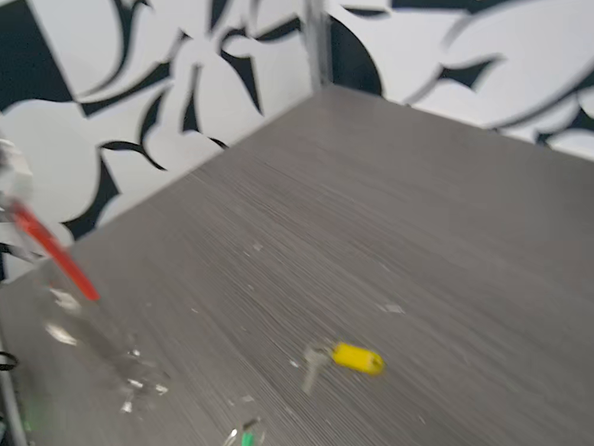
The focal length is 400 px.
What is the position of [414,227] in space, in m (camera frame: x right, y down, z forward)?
(0.138, 0.009, 0.520)

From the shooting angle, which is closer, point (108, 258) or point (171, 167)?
point (108, 258)

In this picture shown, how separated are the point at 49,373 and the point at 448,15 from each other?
2.345ft

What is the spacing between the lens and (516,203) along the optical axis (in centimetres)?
53.2

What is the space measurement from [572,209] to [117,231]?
59.7 cm

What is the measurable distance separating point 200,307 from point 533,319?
1.119ft

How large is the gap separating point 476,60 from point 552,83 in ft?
0.348

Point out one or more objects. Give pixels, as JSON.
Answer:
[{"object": "red-sleeved keyring", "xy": [55, 254]}]

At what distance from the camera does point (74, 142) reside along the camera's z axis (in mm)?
614

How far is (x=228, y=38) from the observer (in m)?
0.742

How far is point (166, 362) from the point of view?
408 mm

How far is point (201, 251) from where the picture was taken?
53.6cm

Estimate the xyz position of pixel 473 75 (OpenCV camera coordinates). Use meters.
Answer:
(0.254, -0.199, 0.675)

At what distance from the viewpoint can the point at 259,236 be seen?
1.784 ft

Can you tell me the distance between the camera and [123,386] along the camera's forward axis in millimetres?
391

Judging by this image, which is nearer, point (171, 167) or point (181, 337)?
point (181, 337)

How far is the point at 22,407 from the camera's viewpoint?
38.1 cm

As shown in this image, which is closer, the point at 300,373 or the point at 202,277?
the point at 300,373
